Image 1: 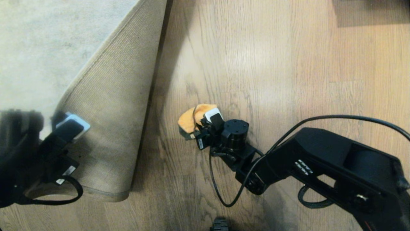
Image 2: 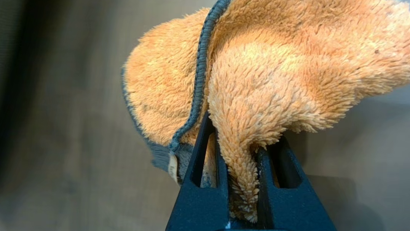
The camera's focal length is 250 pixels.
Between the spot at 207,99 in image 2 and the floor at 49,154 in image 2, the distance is 20 centimetres.
